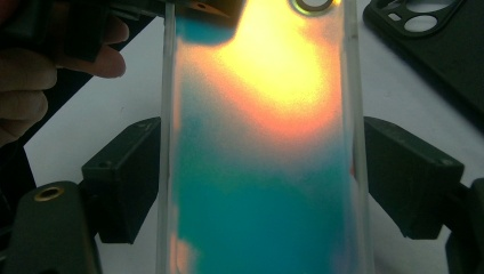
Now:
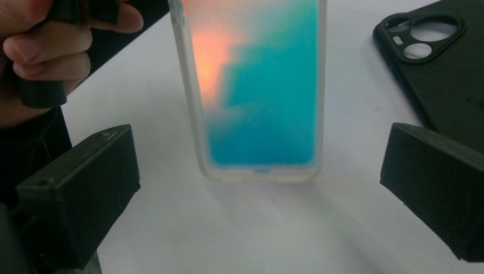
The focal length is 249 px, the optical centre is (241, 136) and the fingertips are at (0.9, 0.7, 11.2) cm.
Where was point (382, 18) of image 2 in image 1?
[371, 0]
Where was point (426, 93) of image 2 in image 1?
[445, 65]
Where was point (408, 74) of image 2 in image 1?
[416, 49]
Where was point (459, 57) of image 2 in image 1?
[472, 21]
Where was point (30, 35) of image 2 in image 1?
out of view
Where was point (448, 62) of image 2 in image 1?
[459, 29]
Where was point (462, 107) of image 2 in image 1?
out of view
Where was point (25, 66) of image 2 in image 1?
out of view
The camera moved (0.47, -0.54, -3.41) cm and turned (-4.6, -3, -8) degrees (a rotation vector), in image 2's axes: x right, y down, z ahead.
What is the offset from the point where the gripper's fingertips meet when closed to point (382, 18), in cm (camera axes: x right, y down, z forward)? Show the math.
Match in image 1: (371, 0)
Lens distortion: small
Corrected for the turn = (371, 0) rotated by (4.6, 3, 8) degrees = (416, -10)
Shift in x = 416 - 382 = 34 px
Pixels from centre = 416 - 241 = 175 px
Depth = (focal length * move right - pixels from centre * move ahead) / shift = (249 * 0.47 - 175 * (-3.41)) / 34 = (117.03 - (-596.75)) / 34 = 713.78 / 34 = 21.0 cm
Right of the camera: about 12.1 cm
Down from the camera: about -10.1 cm
Offset = (right, down, depth) - fingertips = (12.1, -10.1, 21.0) - (0.9, 0.7, 11.2) = (11.2, -10.8, 9.8) cm
If I closed now, would that point be between the fingertips? no
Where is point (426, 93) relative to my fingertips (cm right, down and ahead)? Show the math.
Match in image 1: (445, 65)
Lens distortion: small
Corrected for the turn = (445, 65) rotated by (4.6, 3, 8) degrees = (483, 71)
Shift in x = 483 - 426 = 57 px
Pixels from centre = 483 - 241 = 242 px
Depth = (focal length * move right - pixels from centre * move ahead) / shift = (249 * 0.47 - 242 * (-3.41)) / 57 = (117.03 - (-825.22)) / 57 = 942.25 / 57 = 16.5 cm
Right of the camera = (x - centre x) * depth / focal length = (426 - 241) * 16.5 / 249 = 12.3 cm
Down from the camera = (y - centre y) * depth / focal length = (93 - 136) * 16.5 / 249 = -2.8 cm
Offset = (right, down, depth) - fingertips = (12.3, -2.8, 16.5) - (0.9, 0.7, 11.2) = (11.4, -3.5, 5.3) cm
If I closed now, would that point be between the fingertips? no
